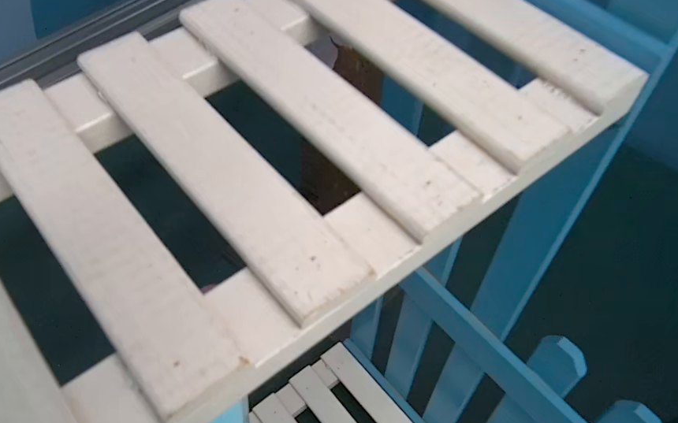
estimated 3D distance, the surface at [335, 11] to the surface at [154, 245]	0.09 metres.
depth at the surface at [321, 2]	0.16 metres.
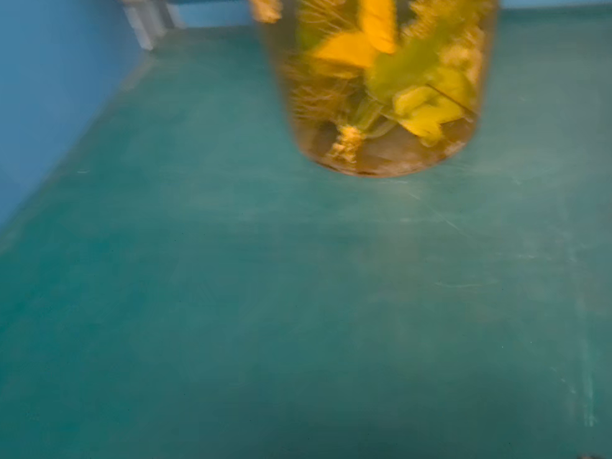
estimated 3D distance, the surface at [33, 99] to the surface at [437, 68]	0.30 metres.
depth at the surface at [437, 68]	0.21 metres.
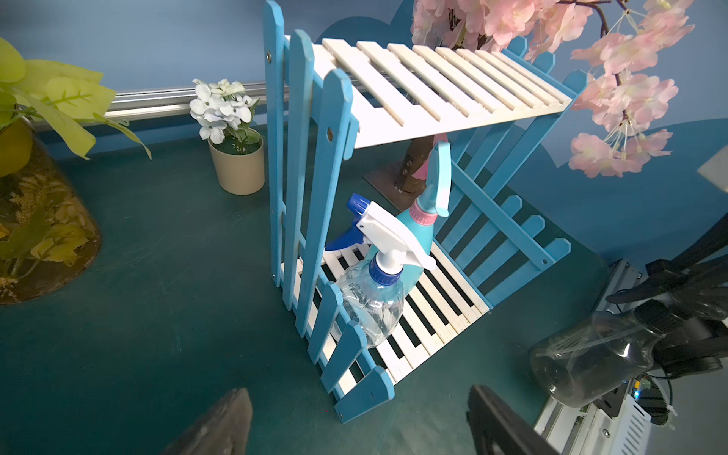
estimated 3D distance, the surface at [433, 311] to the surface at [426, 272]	0.06 metres.
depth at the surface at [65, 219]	0.27 metres.
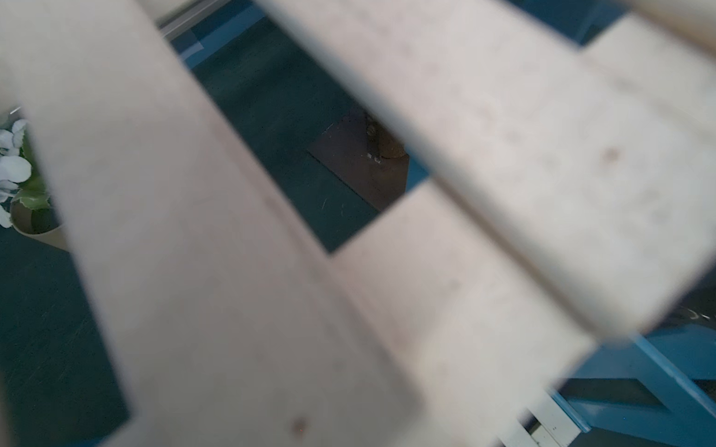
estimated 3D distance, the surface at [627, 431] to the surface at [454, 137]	0.28 metres.
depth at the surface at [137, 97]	0.04 metres.
